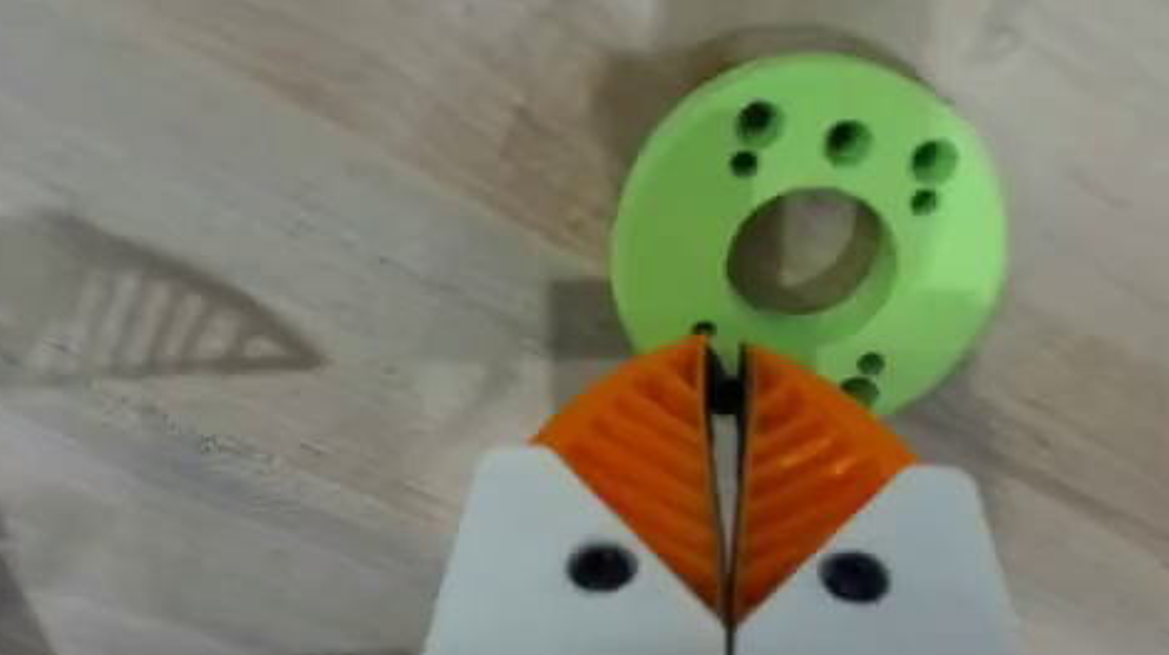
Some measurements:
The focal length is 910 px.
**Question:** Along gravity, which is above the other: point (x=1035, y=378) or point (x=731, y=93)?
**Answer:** point (x=731, y=93)

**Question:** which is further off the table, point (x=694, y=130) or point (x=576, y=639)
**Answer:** point (x=576, y=639)

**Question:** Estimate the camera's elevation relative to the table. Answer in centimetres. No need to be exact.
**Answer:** roughly 20 cm

